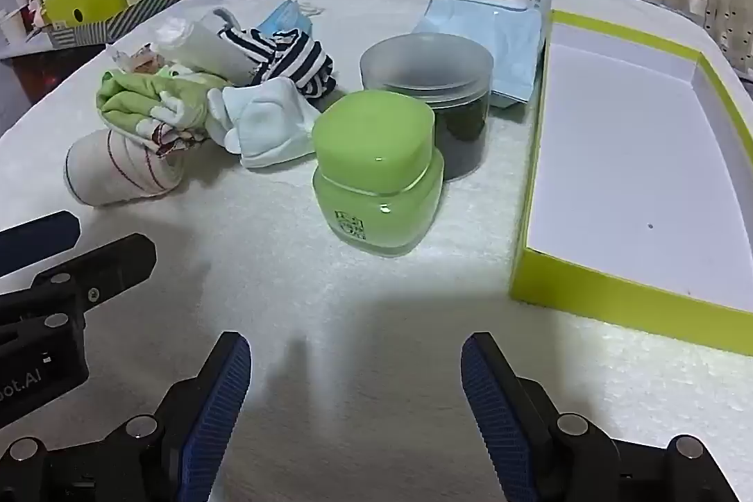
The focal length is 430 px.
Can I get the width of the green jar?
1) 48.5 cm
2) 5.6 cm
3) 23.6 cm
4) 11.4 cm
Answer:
2
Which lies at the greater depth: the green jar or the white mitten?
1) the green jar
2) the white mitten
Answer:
2
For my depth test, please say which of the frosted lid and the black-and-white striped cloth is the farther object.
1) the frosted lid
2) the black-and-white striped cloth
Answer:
2
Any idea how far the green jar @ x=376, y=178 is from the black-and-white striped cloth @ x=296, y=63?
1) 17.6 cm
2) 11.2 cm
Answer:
2
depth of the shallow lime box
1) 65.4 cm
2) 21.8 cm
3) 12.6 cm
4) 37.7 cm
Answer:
2
